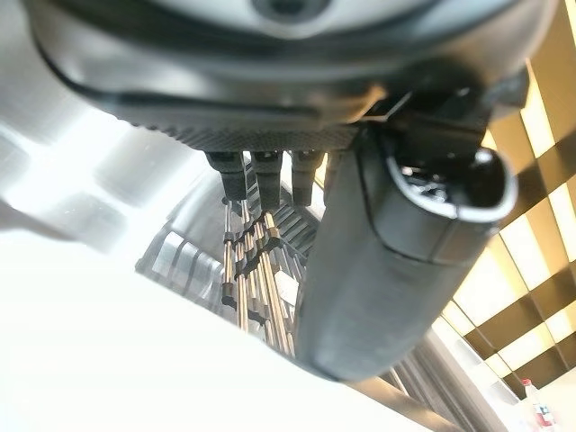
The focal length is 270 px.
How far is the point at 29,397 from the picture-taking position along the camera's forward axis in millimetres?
61

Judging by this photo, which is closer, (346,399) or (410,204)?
(410,204)

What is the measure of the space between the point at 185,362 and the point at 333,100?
0.08 meters

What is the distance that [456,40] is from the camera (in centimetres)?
4.4

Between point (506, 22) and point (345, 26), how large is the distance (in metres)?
0.03

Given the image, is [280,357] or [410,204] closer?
[410,204]

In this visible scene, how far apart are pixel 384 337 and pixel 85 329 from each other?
83 mm

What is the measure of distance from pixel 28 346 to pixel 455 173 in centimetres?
11.0

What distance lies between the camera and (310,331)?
0.300ft

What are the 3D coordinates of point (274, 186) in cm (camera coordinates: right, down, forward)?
(-1.2, -2.3, 14.6)

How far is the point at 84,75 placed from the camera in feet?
0.17

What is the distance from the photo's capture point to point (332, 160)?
4.77 inches

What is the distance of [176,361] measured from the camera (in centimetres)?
8.0

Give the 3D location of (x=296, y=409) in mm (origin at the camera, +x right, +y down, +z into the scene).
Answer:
(0, 55, 85)

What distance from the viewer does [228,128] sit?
2.58 inches

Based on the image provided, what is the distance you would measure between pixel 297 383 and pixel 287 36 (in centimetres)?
9.7

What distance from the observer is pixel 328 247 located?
3.00 inches

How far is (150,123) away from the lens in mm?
64

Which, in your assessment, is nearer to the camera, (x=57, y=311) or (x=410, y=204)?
(x=410, y=204)

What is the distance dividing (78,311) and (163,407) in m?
0.04

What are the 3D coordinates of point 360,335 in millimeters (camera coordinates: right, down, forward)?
(18, 30, 78)
